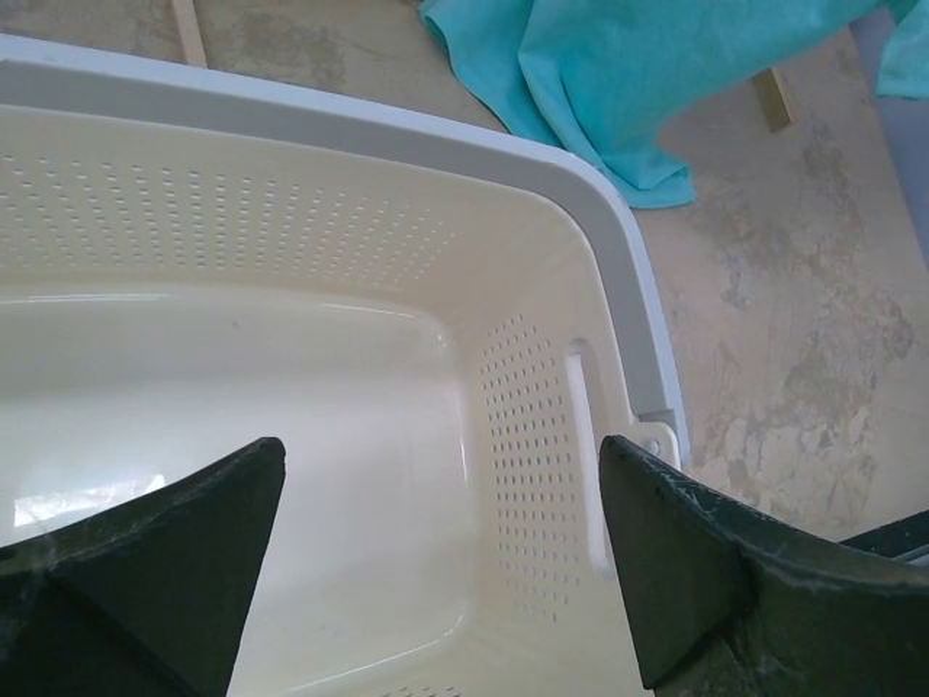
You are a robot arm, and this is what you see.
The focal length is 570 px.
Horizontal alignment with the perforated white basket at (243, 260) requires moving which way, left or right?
left
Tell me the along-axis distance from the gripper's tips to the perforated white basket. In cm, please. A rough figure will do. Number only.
17
